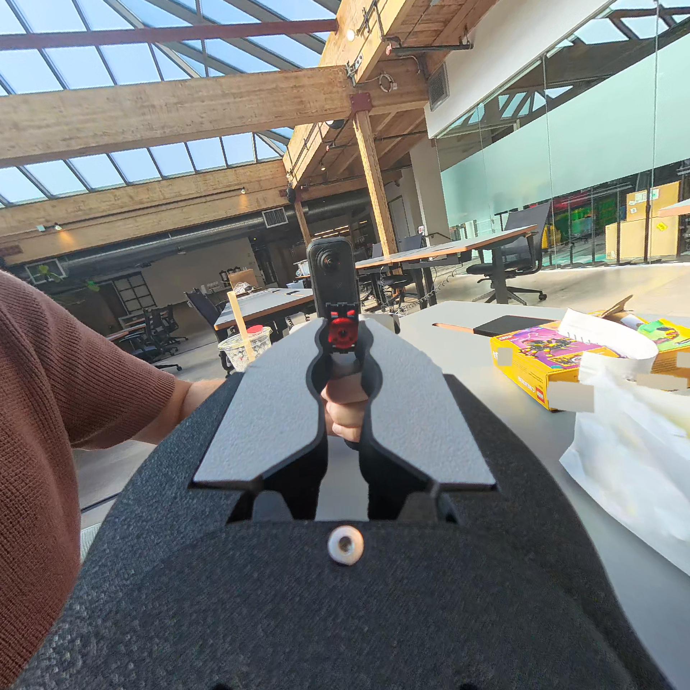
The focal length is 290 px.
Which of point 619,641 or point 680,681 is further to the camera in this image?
point 680,681

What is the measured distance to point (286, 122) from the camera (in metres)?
4.00

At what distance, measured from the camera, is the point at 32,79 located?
12.605 ft

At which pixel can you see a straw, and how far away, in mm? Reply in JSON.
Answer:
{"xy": [238, 316], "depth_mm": 510}

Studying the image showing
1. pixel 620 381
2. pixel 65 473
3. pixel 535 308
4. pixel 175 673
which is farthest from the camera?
pixel 535 308

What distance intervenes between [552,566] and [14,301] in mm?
381

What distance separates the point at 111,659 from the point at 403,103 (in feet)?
19.56

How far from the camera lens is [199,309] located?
7.003ft

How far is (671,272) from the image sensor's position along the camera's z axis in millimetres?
2645

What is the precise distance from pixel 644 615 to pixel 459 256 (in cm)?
251.4

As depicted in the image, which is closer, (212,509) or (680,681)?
(212,509)

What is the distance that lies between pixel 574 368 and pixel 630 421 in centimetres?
13.2

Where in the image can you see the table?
[521,430]

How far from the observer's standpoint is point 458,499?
0.198 ft

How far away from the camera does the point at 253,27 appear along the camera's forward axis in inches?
144.17

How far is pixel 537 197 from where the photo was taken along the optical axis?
12.372 ft

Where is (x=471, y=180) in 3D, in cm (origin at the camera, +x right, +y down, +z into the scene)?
(200.5, -259.7, 458.2)

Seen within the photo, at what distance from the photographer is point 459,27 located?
3.84 metres

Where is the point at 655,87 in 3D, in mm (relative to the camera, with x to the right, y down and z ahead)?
(2742, -2272, 2558)
